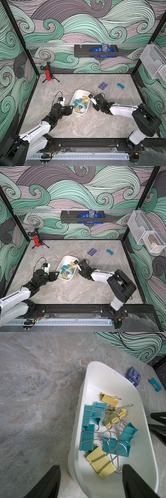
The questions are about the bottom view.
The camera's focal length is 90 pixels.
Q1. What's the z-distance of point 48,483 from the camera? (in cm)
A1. 7.3 cm

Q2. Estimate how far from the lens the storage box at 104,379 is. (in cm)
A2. 26.3 cm

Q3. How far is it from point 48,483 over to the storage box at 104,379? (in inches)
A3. 10.0 in

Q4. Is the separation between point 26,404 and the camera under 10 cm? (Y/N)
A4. N

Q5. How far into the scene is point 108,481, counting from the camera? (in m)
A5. 0.172 m

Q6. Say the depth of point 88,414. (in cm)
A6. 19.0 cm

